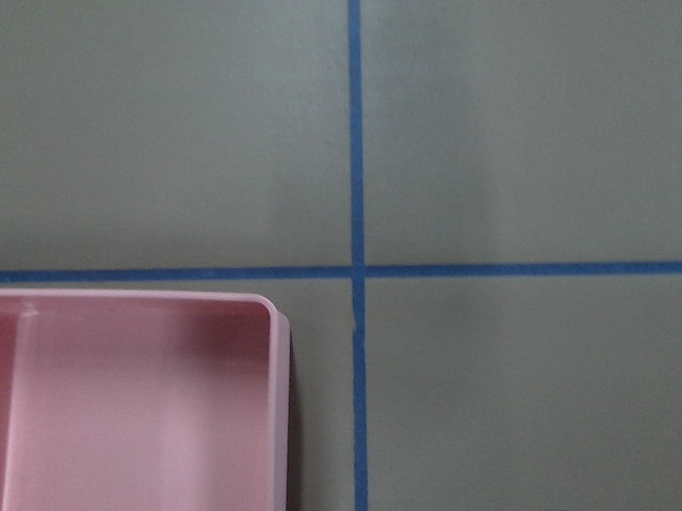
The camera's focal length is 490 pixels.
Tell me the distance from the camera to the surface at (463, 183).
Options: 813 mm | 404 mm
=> 404 mm
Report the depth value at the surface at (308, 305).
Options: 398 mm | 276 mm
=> 398 mm
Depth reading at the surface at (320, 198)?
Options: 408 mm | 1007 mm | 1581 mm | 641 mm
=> 408 mm
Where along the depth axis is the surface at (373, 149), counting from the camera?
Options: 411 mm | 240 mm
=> 411 mm
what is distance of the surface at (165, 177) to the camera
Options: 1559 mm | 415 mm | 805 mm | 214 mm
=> 415 mm
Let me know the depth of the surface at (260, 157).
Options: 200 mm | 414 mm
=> 414 mm
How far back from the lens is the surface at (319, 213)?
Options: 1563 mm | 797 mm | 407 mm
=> 407 mm
